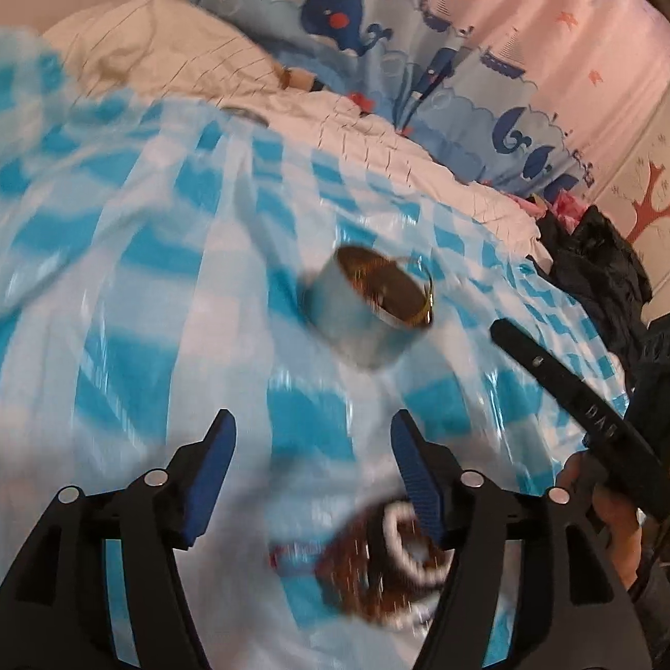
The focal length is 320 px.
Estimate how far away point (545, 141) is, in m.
0.803
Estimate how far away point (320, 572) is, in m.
0.135
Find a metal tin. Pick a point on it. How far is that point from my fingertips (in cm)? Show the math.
Where the fingertips would meet: at (309, 418), depth ≈ 13.1 cm
Metal tin: at (363, 303), depth ≈ 20.6 cm
Forward = object depth - fingertip depth = 20.6 - 13.1 = 7.5 cm
Right of the fingertips ≈ 3.5 cm
Down from the fingertips ≈ -5.6 cm
Distance = √(forward² + right² + down²) = √(7.5² + 3.5² + (-5.6)²) = 10.0 cm
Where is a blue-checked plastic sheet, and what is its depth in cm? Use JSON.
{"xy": [105, 264], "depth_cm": 16.4}
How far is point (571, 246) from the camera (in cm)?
72.4
